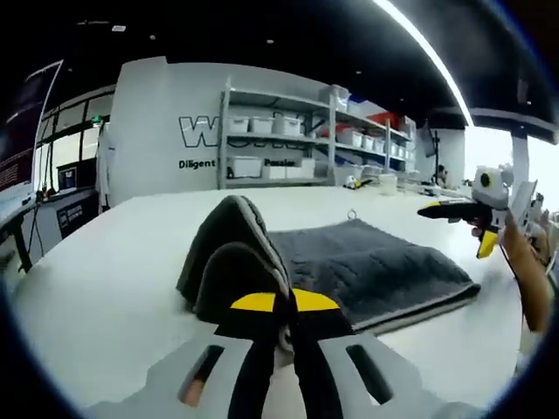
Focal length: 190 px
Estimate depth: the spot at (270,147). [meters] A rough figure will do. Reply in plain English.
Relative to the camera, the spot at (270,147) sits at a depth of 2.8 m.
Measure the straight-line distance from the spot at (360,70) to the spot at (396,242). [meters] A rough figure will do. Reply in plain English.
The spot at (360,70) and the spot at (396,242) are 3.3 m apart.
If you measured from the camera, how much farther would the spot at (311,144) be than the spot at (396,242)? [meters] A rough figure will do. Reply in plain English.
Along the optical axis, the spot at (311,144) is offset behind the spot at (396,242) by 2.7 m.
